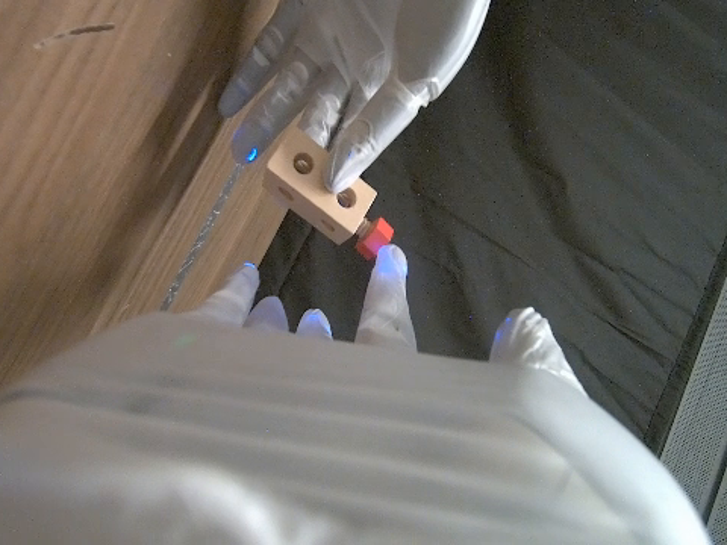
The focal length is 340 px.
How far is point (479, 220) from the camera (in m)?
0.646
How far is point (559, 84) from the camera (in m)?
0.677
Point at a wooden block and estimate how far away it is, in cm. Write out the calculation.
Location: (333, 212)
Opposite edges: (274, 153), (361, 222)
Span in the image = sqrt((361 - 274)^2 + (222 - 153)^2) = 111 px
Actual span: about 6.1 cm
Depth = focal length * actual span / span in the image = 340 * 6.1 / 111 = 18.7 cm
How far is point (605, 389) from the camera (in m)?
0.647
